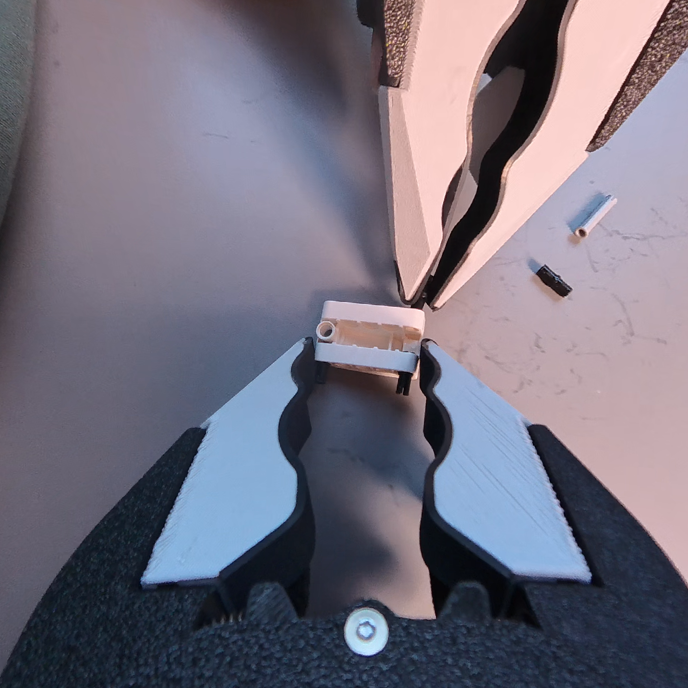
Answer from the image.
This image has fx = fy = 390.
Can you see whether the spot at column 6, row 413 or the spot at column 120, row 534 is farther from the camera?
spot at column 6, row 413
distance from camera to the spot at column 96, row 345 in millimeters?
156
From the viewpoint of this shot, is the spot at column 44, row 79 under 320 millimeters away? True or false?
True.
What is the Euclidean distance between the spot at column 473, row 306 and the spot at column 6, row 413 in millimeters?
184
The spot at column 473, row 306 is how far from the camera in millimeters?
162
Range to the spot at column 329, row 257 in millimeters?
167
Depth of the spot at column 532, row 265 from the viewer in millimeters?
167
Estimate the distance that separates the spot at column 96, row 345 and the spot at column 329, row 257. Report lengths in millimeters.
97
